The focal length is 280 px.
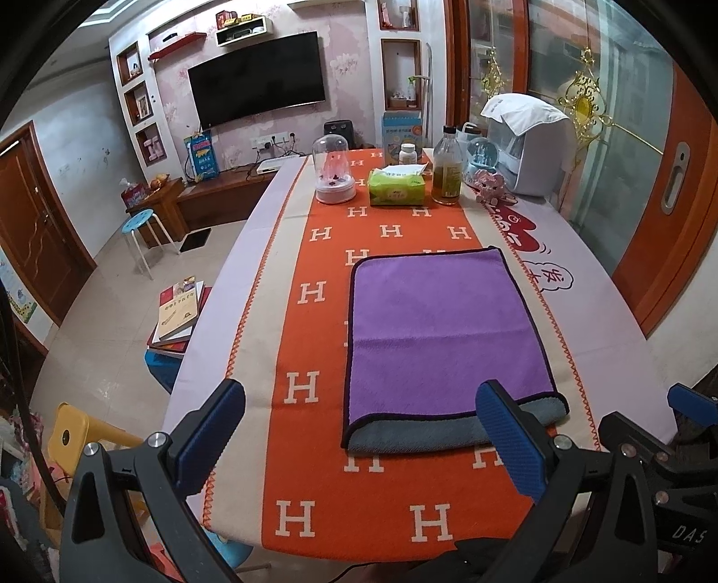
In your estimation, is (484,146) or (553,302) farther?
(484,146)

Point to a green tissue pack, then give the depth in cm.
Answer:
(397,189), 61.3 cm

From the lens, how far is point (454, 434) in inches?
11.19

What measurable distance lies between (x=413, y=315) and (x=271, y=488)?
1.037 feet

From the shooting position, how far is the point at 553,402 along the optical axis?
0.282 metres

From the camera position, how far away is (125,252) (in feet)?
7.153

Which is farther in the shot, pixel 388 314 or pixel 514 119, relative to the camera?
pixel 514 119

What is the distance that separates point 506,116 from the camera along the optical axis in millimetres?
538

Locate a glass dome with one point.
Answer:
[334, 172]

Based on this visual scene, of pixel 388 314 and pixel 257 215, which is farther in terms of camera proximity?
pixel 257 215

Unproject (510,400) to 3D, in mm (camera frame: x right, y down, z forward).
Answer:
(58, 37, 89)

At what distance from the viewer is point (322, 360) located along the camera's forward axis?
38.2 cm

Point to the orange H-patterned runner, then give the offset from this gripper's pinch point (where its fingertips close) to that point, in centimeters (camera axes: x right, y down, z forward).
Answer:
(310, 448), offset (-5.7, 14.1, 16.8)

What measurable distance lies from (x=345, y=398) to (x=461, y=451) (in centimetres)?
16.2

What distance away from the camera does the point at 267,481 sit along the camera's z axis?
0.269 metres

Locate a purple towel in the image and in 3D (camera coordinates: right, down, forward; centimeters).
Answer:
(440, 332), at (12.2, 4.2, 39.3)

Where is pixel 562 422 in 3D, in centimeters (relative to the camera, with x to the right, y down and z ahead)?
(28.3, 16.4, 27.6)

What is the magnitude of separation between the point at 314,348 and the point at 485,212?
1.756ft

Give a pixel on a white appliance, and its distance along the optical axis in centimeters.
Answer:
(530, 148), 55.4 centimeters

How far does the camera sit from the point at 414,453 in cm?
28.6

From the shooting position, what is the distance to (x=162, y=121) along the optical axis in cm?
160.6

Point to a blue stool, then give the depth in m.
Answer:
(140, 221), 1.557 m

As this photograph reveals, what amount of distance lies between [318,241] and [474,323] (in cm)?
35.5
